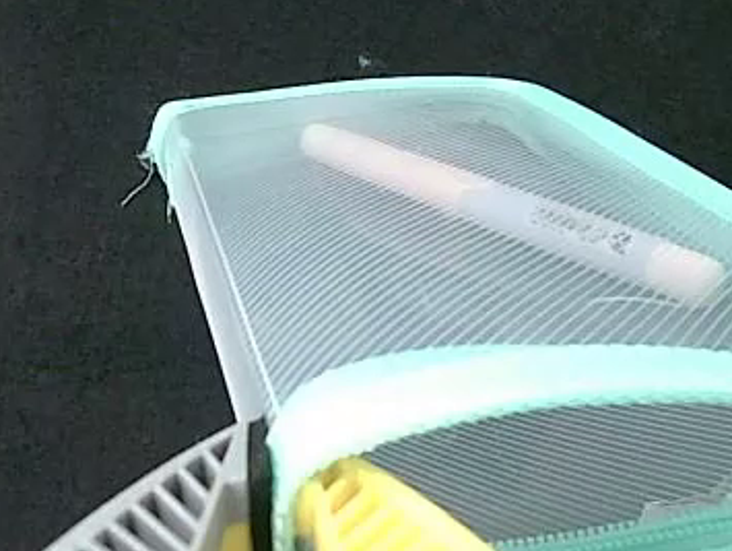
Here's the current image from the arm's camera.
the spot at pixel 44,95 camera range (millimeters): 302
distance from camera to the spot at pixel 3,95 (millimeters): 301
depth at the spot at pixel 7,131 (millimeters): 297
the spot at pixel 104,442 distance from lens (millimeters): 257
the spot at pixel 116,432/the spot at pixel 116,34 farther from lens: spot at pixel 116,34
